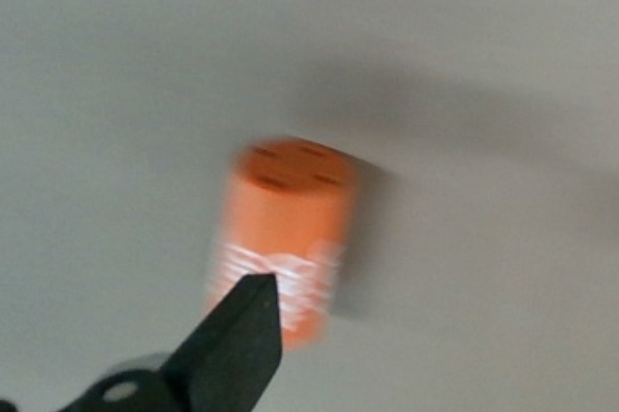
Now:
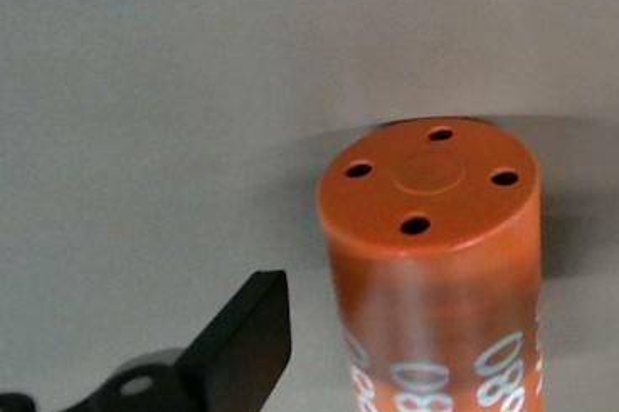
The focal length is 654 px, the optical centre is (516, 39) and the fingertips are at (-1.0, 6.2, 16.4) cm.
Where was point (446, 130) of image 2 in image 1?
[318, 151]
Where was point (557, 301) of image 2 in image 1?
[354, 281]
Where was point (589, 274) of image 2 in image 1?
[383, 272]
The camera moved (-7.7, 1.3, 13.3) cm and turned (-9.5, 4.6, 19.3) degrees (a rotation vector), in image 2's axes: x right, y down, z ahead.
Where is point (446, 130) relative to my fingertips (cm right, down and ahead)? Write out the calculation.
Match in image 1: (318, 151)
Lens distortion: small
With the camera's turn undone = (318, 151) rotated by (9.5, -4.6, -19.3) degrees = (296, 113)
Shift in x = 296 - 446 = -150 px
Pixels from centre = 296 - 516 = -220 px
Depth = (focal length · move right - pixels from centre · move ahead) / shift = (654 · (-7.7) - (-220) · 13.3) / (-150) = (-5035.8 - (-2926)) / (-150) = -2109.8 / (-150) = 14.1 cm
Right of the camera = (x - centre x) · depth / focal length = (446 - 516) · 14.1 / 654 = -1.5 cm
Down from the camera = (y - centre y) · depth / focal length = (130 - 39) · 14.1 / 654 = 2.0 cm
Offset = (right, down, depth) - fingertips = (-1.5, 2.0, 14.1) - (-1.0, 6.2, 16.4) = (-0.5, -4.2, -2.3) cm
Between the fingers? no
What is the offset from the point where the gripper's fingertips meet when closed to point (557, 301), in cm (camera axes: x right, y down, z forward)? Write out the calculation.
Match in image 1: (354, 281)
Lens distortion: small
With the camera's turn undone = (354, 281) rotated by (9.5, -4.6, -19.3) degrees = (377, 215)
Shift in x = 377 - 557 = -180 px
Pixels from centre = 377 - 516 = -139 px
Depth = (focal length · move right - pixels from centre · move ahead) / shift = (654 · (-7.7) - (-139) · 13.3) / (-180) = (-5035.8 - (-1848.7)) / (-180) = -3187.1 / (-180) = 17.7 cm
Right of the camera = (x - centre x) · depth / focal length = (557 - 516) · 17.7 / 654 = 1.1 cm
Down from the camera = (y - centre y) · depth / focal length = (301 - 39) · 17.7 / 654 = 7.1 cm
Offset = (right, down, depth) - fingertips = (1.1, 7.1, 17.7) - (-1.0, 6.2, 16.4) = (2.1, 0.9, 1.3) cm
Between the fingers? maybe
